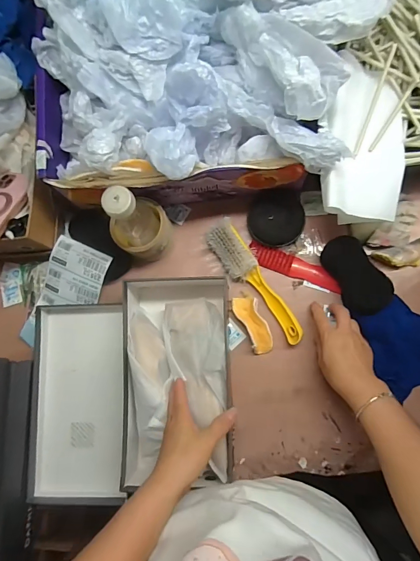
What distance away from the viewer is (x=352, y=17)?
0.440m

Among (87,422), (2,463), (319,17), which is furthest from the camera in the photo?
(87,422)

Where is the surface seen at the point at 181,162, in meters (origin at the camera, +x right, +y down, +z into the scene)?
(-0.037, -0.150, 0.453)

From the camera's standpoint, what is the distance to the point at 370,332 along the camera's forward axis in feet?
1.830

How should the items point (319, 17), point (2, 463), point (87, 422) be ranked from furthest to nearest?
1. point (87, 422)
2. point (2, 463)
3. point (319, 17)

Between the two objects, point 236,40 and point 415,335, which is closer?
point 236,40

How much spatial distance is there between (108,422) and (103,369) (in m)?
0.085

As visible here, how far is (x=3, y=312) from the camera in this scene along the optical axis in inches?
25.15

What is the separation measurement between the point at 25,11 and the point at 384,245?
26.19 inches

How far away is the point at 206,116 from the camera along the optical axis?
1.468 feet

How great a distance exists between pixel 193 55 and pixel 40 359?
52.8 cm

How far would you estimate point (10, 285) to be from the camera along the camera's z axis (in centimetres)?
63.4

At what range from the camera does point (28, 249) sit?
58.9cm

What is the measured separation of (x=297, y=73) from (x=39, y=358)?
1.848 feet

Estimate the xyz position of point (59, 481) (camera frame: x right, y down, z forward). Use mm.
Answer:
(-242, 321, 572)

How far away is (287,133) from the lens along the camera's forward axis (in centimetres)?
46.0

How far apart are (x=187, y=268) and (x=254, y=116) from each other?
0.271m

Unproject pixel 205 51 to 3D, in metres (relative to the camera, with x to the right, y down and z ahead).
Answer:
(-0.007, -0.327, 0.510)

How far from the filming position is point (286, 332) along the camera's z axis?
1.877ft

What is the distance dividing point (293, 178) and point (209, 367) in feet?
1.011

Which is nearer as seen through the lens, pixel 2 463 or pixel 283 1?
pixel 283 1

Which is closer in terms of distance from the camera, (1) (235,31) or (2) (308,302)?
(1) (235,31)

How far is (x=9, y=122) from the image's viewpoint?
57.6 centimetres
